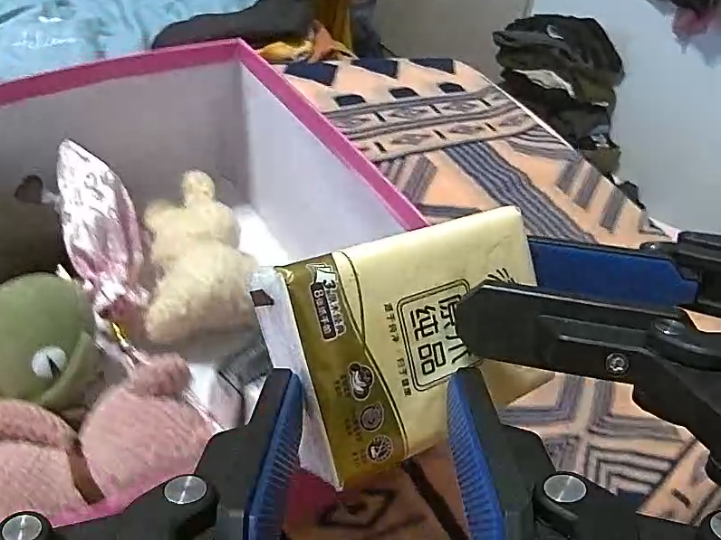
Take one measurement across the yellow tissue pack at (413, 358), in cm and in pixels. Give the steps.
Physical size ≈ 5.0 cm
Edges: (382, 240), (435, 442)
Size in the image = √((435 − 382)² + (442 − 240)²) = 209 px
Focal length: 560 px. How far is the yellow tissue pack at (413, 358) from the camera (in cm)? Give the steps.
Distance = focal length × physical size / size in the image = 560 × 5.0 / 209 = 13.4 cm
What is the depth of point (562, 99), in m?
1.491
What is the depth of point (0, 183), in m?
0.269
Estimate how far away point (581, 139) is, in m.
1.518
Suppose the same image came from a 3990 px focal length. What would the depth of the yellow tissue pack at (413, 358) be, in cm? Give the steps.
Distance = focal length × physical size / size in the image = 3990 × 5.0 / 209 = 95.5 cm
